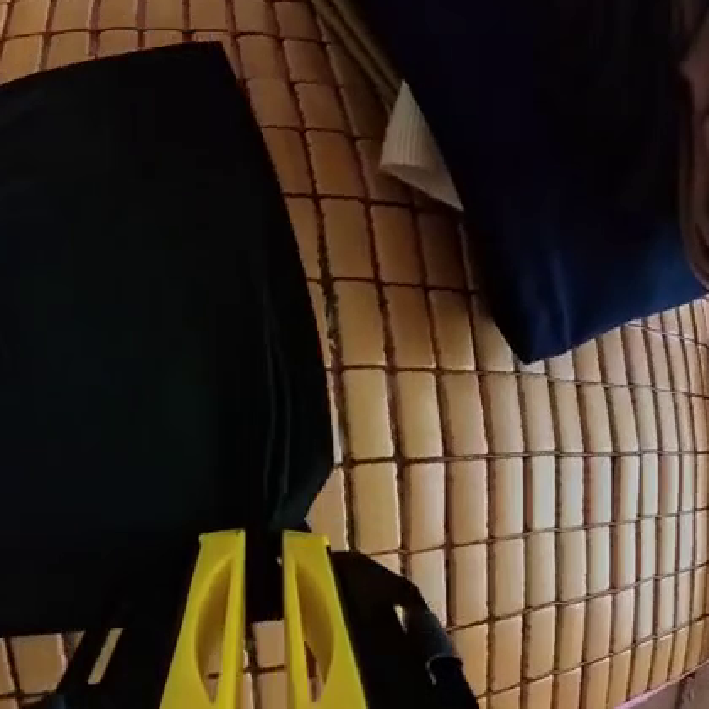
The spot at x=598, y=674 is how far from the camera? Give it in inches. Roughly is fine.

In camera coordinates, the spot at x=598, y=674 has a depth of 9 in.

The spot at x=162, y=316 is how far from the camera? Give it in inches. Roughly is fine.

In camera coordinates, the spot at x=162, y=316 has a depth of 7 in.

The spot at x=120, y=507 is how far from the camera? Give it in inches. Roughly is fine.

In camera coordinates, the spot at x=120, y=507 has a depth of 6 in.

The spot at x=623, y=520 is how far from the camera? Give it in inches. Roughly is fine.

In camera coordinates, the spot at x=623, y=520 has a depth of 10 in.

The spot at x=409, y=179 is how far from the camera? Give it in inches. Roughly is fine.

In camera coordinates, the spot at x=409, y=179 has a depth of 9 in.

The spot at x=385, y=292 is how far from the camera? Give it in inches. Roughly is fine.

In camera coordinates, the spot at x=385, y=292 has a depth of 9 in.

